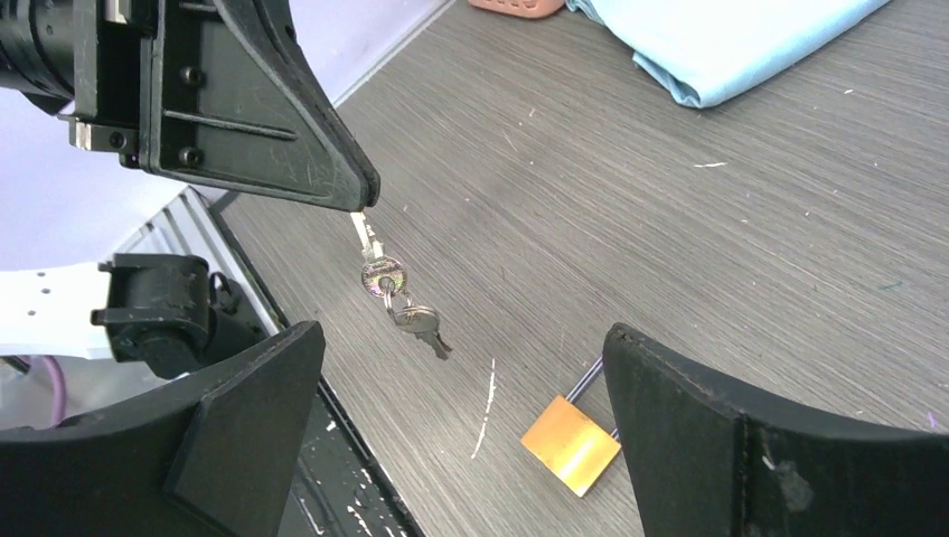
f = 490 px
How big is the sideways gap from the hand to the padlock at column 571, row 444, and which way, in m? right 0.074 meters
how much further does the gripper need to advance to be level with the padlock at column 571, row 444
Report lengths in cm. 4.1 centimeters
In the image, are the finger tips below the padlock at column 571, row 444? no
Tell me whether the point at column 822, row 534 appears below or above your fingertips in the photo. below
